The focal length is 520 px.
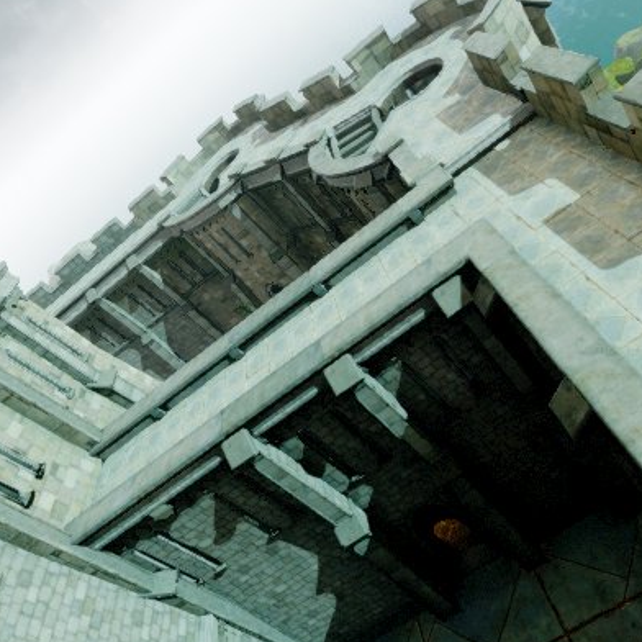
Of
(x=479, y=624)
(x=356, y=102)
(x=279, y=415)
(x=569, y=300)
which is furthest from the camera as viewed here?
(x=356, y=102)

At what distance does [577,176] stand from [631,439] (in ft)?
22.1

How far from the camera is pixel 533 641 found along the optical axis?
1574 cm

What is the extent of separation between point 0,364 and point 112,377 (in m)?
3.67

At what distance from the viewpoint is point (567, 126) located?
486 inches

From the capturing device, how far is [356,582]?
57.7ft

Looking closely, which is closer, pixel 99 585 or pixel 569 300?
pixel 569 300

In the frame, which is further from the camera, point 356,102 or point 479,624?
point 356,102

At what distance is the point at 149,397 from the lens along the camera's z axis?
16916mm

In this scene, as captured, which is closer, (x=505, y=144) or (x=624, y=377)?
(x=624, y=377)

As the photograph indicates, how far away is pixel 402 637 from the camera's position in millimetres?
18284

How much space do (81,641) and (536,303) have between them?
43.5ft

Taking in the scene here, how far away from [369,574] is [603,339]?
1259 cm

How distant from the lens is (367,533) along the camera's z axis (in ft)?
49.6

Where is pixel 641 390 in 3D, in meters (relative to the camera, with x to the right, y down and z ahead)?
(4.28, 0.90, 7.00)

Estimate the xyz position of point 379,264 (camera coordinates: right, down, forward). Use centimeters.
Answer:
(161, -160, 1421)

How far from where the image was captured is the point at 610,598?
15078mm

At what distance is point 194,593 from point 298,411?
723cm

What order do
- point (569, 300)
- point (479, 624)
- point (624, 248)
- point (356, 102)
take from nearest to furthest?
point (569, 300) → point (624, 248) → point (479, 624) → point (356, 102)

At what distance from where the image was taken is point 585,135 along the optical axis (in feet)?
38.4

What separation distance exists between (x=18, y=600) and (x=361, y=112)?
19.9 meters

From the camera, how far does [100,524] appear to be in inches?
558

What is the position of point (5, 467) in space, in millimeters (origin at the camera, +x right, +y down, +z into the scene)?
(-8426, 3830, 14788)
